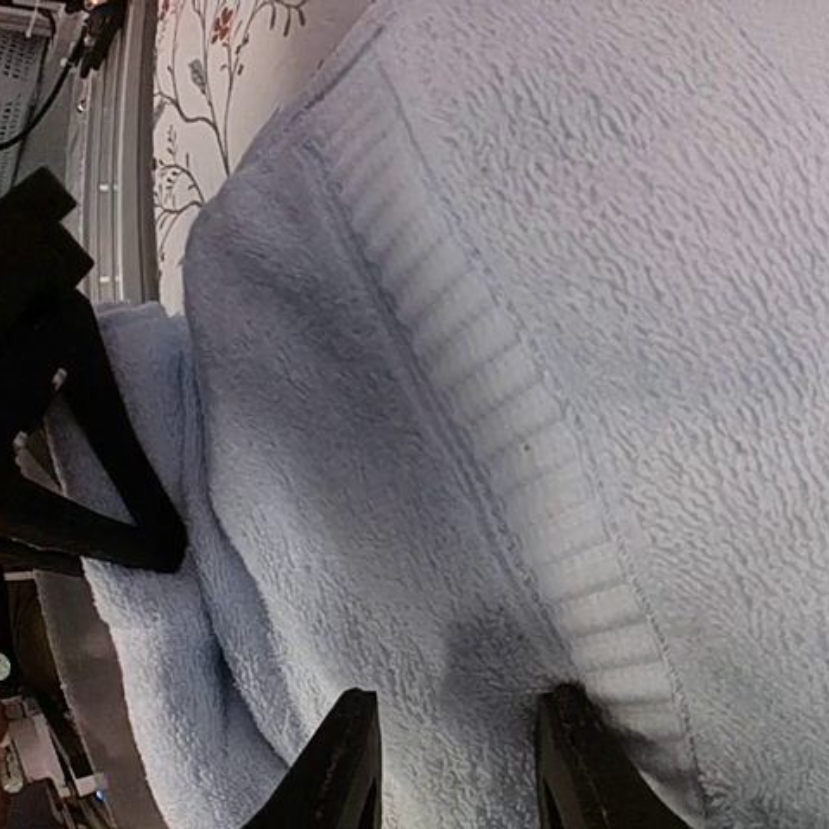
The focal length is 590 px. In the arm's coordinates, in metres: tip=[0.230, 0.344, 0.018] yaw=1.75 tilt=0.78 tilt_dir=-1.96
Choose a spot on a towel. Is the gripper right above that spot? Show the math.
Towel: pixel (581, 358)
Going straight down, the gripper lands at: (489, 692)
Gap right in the image ≈ 0.018 m
Gap up in the image ≈ 0.060 m
Image right, in the arm's axes = (cos(yaw), sin(yaw)) = (cos(1.75), sin(1.75)) = (-0.178, 0.984)
Image up, in the arm's axes = (-sin(yaw), cos(yaw)) = (-0.984, -0.178)
Move = gap right × image right + gap up × image up = 0.018 × (-0.178, 0.984) + 0.060 × (-0.984, -0.178) = (-0.062, 0.007) m
Goal = tip + move = (0.230, 0.344) + (-0.062, 0.007) = (0.168, 0.351) m
Length of the move = √((-0.062)² + 0.007²) = 0.062 m
Lined up (within 0.02 m)? 0.062 ≥ 0.02, so no
